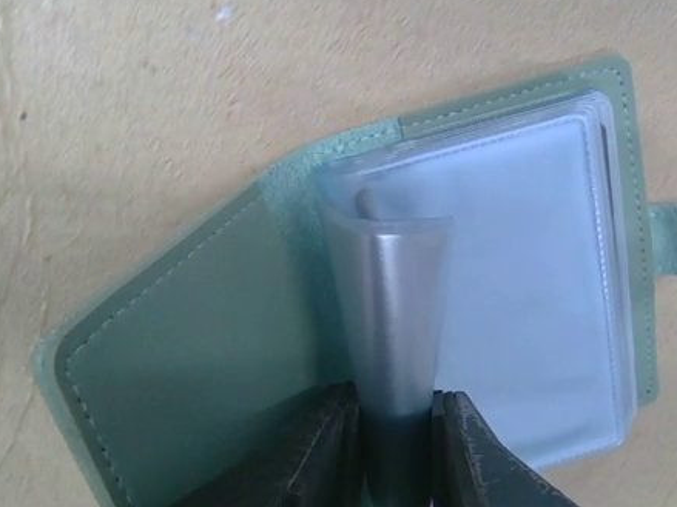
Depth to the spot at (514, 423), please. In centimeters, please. about 16.6 cm
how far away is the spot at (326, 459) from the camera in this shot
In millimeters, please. about 104 mm
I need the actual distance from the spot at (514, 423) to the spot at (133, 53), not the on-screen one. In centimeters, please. about 12.3 cm
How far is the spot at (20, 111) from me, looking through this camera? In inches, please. about 5.8 in
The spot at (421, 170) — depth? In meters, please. about 0.143 m
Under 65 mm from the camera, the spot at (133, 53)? no
